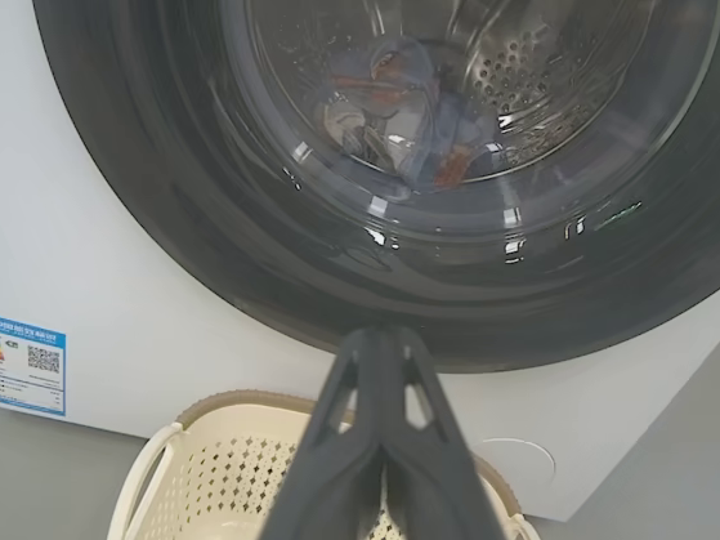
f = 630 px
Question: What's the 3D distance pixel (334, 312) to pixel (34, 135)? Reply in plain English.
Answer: Around 22.4 cm.

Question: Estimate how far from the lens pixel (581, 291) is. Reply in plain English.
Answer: The depth is 41.2 cm.

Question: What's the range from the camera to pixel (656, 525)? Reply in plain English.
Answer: Its depth is about 68.8 cm.

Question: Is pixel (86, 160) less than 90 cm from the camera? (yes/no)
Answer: yes

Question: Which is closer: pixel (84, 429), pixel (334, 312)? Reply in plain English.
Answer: It's pixel (334, 312).

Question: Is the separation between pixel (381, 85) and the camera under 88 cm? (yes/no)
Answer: yes

